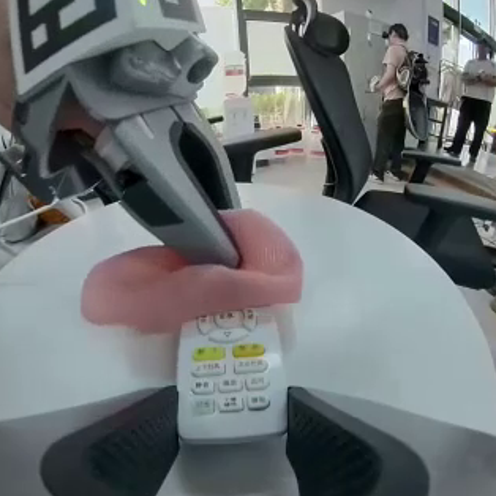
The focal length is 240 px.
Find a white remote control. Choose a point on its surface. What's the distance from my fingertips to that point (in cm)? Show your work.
Where the fingertips would meet: at (222, 382), depth ≈ 10.7 cm
White remote control: at (231, 370), depth ≈ 10.0 cm
Forward = object depth − fingertip depth = 10.0 − 10.7 = -0.7 cm
Right of the fingertips ≈ 0.5 cm
Down from the fingertips ≈ -0.9 cm
Straight-line distance = √(forward² + right² + down²) = √((-0.7)² + 0.5² + (-0.9)²) = 1.2 cm
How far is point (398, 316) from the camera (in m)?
0.15
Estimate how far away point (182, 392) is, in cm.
9.6
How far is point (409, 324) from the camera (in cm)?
14.7
